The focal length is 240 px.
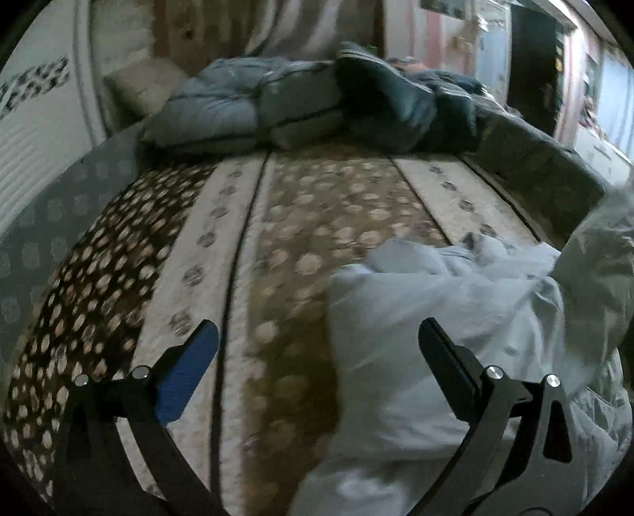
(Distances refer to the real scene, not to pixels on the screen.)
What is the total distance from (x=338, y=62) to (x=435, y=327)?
91.1 centimetres

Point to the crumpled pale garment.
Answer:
(436,302)

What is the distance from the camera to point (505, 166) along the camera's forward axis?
0.600 meters

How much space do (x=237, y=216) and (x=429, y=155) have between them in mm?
685

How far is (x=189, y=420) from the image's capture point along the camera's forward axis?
230 mm

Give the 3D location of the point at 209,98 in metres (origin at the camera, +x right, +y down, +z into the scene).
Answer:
(-0.432, -0.619, 0.770)

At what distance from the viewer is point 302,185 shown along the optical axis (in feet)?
2.028

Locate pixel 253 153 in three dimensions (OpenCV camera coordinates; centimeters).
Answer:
(-23.2, -36.6, 82.5)

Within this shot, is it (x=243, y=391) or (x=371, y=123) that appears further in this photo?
(x=371, y=123)

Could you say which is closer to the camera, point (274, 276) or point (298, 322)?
point (298, 322)

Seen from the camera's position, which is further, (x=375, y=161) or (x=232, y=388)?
(x=375, y=161)

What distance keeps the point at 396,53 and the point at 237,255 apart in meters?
1.849

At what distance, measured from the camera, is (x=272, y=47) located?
1206mm

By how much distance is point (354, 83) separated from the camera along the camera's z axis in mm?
686

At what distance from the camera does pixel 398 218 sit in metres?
0.498

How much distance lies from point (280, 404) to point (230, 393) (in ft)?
0.220

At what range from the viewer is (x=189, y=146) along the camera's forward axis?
31.76 inches

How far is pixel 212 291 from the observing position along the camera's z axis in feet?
1.269
